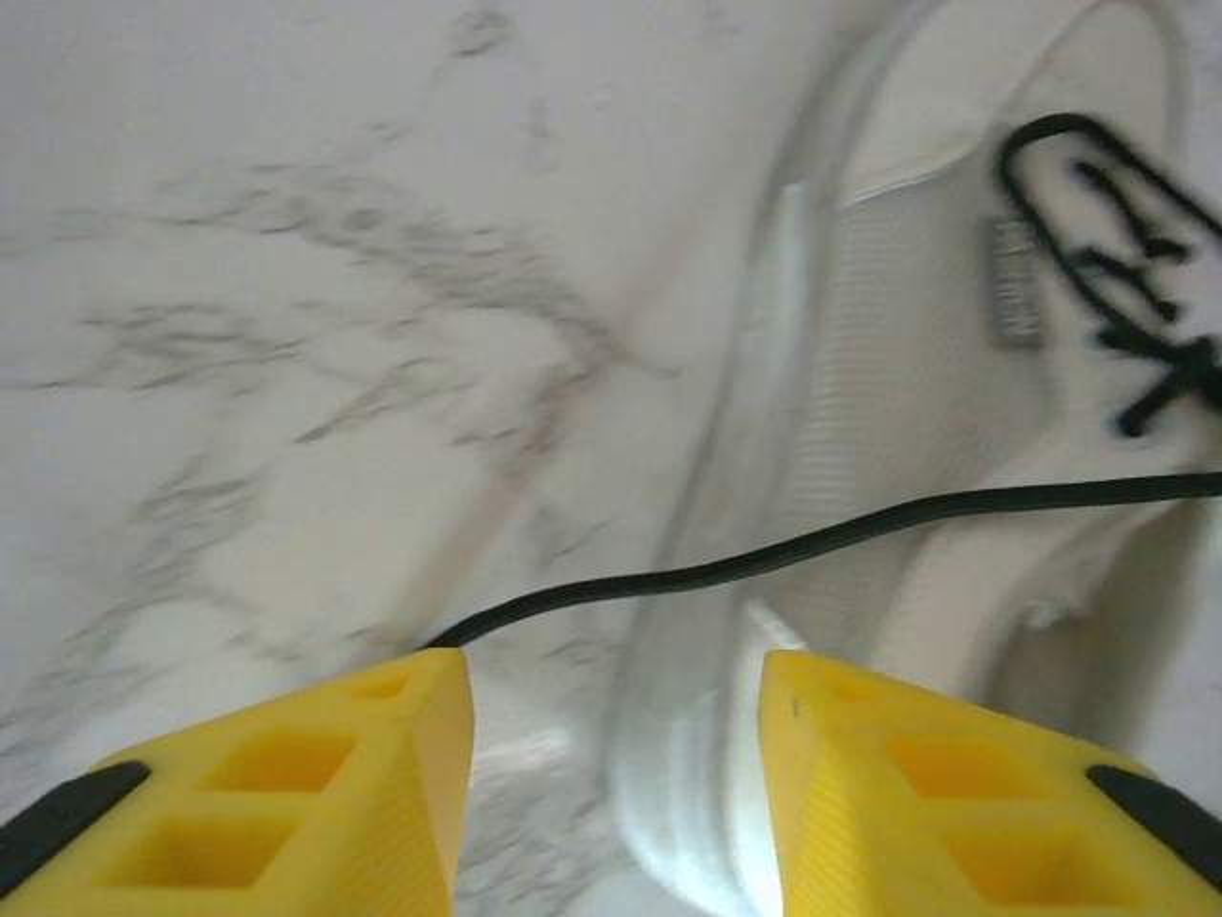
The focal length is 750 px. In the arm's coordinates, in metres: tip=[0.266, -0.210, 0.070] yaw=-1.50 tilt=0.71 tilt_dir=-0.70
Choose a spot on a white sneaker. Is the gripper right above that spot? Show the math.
White sneaker: pixel (919, 354)
Where the gripper would land: (462, 599)
Gap right in the image: about 0.075 m
Gap up in the image: about 0.048 m
Image right, in the arm's axes = (cos(yaw), sin(yaw)) = (cos(-1.50), sin(-1.50)) = (0.071, -0.997)
Image up, in the arm's axes = (-sin(yaw), cos(yaw)) = (0.997, 0.071)
Move = gap right * image right + gap up * image up = 0.075 * (0.071, -0.997) + 0.048 * (0.997, 0.071) = (0.053, -0.071) m
New position = tip + move = (0.266, -0.210) + (0.053, -0.071) = (0.319, -0.281) m
Distance to move = sqrt(0.053^2 + (-0.071)^2) = 0.089 m
Lined up (within 0.02 m)? 0.089 >= 0.02, so no
